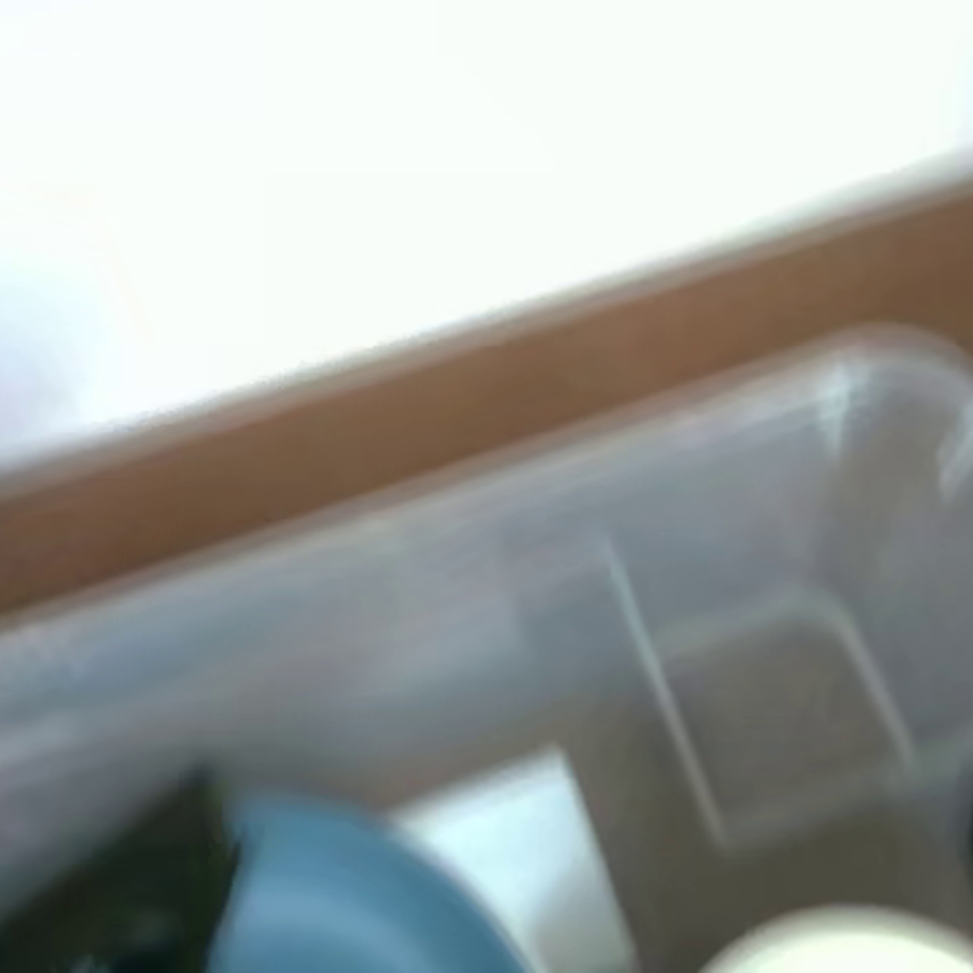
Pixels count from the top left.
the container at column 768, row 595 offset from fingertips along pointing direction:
0.21m.
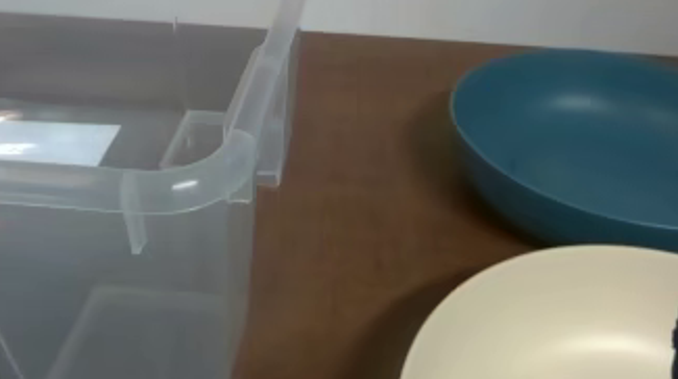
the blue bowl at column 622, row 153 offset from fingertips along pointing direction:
0.33m.
